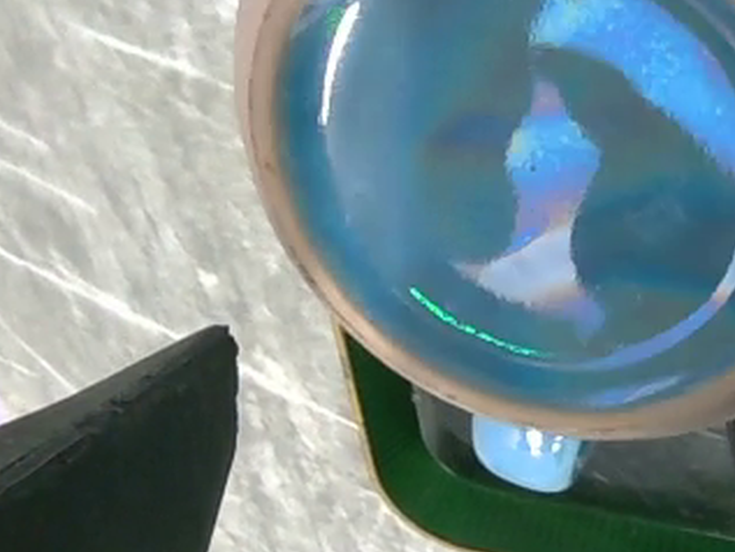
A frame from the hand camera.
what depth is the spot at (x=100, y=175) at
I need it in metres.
The depth is 0.322 metres.
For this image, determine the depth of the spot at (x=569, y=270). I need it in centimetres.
10.5 centimetres.
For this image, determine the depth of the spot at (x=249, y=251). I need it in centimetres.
It's about 30.9 centimetres away.
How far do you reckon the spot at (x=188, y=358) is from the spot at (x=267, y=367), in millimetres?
I'd say 204 millimetres.
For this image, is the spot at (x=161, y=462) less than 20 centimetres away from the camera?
yes
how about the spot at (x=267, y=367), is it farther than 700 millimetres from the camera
no
